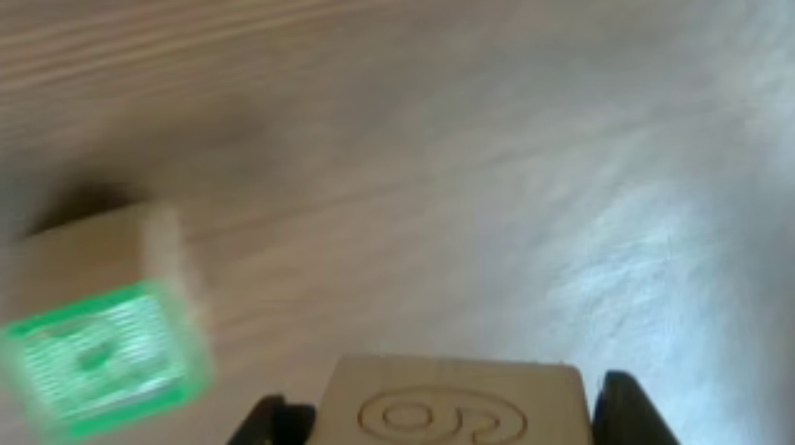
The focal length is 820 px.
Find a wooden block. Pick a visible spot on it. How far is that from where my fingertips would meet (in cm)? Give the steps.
Where the fingertips would meet: pixel (419, 439), depth ≈ 9.5 cm
Wooden block: pixel (101, 353), depth ≈ 15.0 cm
Ahead = object depth − fingertip depth = 15.0 − 9.5 = 5.5 cm
Right of the fingertips ≈ -6.0 cm
Down from the fingertips ≈ 0.4 cm
Straight-line distance = √(ahead² + right² + down²) = √(5.5² + (-6.0)² + 0.4²) = 8.1 cm
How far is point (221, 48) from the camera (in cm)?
16.4
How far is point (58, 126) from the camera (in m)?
0.16
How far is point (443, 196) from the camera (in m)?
0.19
